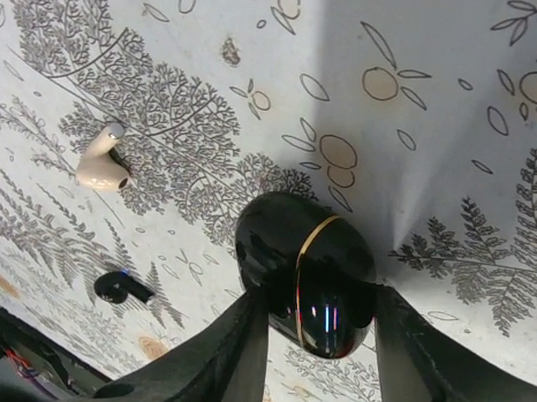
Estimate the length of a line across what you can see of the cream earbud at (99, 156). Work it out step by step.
Physical span ≈ 2.0 cm
Edges: (97, 136), (104, 190)
Span in the image = √((104 - 97)² + (190 - 136)²) = 54 px
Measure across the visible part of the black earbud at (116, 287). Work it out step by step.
Physical span ≈ 2.6 cm
Edges: (93, 287), (145, 287)
Span in the image = 145 - 93 = 52 px
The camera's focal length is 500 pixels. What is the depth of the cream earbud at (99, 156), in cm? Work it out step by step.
Depth = focal length · physical span / span in the image = 500 · 2.0 / 54 = 18.5 cm
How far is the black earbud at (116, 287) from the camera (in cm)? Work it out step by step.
Depth = focal length · physical span / span in the image = 500 · 2.6 / 52 = 25.0 cm
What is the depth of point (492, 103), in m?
0.10
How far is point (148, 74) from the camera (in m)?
0.15
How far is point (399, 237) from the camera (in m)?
0.14
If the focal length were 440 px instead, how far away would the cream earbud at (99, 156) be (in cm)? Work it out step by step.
Depth = focal length · physical span / span in the image = 440 · 2.0 / 54 = 16.3 cm
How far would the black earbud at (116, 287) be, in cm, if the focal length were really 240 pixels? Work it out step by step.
Depth = focal length · physical span / span in the image = 240 · 2.6 / 52 = 12.0 cm
